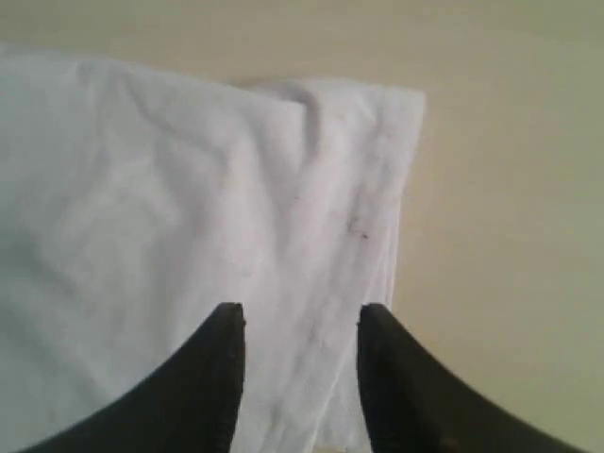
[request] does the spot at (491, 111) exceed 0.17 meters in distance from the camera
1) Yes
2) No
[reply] 1
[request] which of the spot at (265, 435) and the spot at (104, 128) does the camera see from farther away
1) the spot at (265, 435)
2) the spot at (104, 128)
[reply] 2
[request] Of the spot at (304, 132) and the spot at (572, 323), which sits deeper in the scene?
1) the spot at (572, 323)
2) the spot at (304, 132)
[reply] 2
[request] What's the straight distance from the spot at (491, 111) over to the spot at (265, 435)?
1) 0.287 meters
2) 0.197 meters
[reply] 2
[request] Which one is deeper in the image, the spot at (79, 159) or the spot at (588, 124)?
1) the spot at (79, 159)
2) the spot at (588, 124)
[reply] 1
